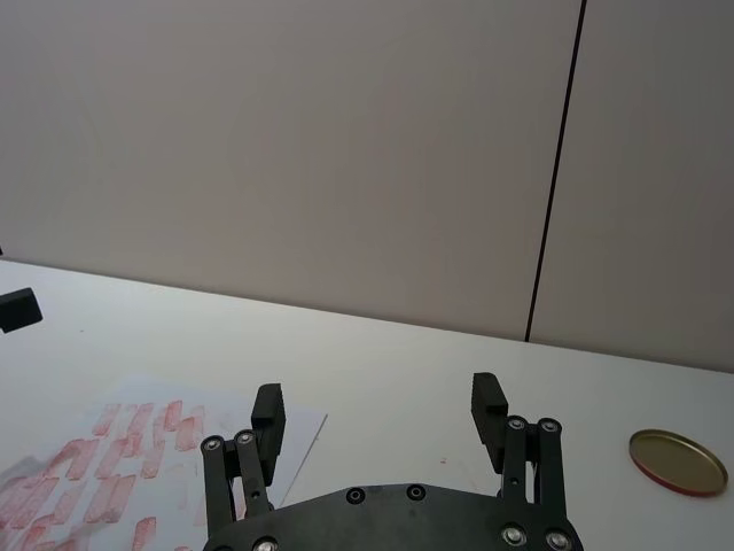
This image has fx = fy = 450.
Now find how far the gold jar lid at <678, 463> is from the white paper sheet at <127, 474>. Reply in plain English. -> ~42.9cm
